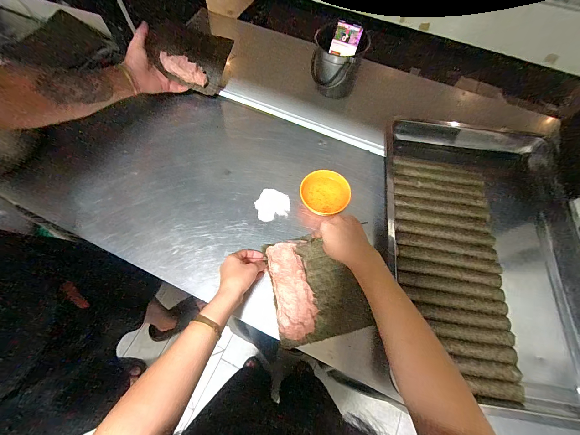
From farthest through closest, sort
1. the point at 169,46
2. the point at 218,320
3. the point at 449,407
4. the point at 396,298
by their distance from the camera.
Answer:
the point at 169,46 → the point at 218,320 → the point at 396,298 → the point at 449,407

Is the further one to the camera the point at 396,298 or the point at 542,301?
the point at 542,301

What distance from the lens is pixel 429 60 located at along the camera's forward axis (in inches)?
27.76

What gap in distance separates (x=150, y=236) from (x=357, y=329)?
452 millimetres

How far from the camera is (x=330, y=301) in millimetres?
505

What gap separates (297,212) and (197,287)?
255mm

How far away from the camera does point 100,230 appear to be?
549mm

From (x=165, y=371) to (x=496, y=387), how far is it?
50.4 centimetres

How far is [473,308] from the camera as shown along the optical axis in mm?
479

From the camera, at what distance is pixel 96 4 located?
62.1 cm

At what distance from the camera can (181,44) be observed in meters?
0.671

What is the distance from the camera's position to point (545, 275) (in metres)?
0.552

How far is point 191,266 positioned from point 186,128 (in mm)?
369

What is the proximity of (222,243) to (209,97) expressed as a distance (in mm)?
426

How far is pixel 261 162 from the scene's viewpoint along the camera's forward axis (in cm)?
63.6

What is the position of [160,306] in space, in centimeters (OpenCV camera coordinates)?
(-49.0, 33.8, 99.5)

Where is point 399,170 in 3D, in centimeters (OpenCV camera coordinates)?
(24.9, -10.7, 59.9)

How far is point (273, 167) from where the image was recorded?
630 millimetres

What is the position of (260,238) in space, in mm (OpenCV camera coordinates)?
(-63, 44, 556)

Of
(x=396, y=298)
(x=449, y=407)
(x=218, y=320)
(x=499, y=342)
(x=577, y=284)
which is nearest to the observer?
(x=449, y=407)

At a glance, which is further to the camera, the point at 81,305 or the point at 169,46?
the point at 169,46

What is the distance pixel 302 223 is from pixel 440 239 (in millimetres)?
286

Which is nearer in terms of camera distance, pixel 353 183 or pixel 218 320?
pixel 218 320
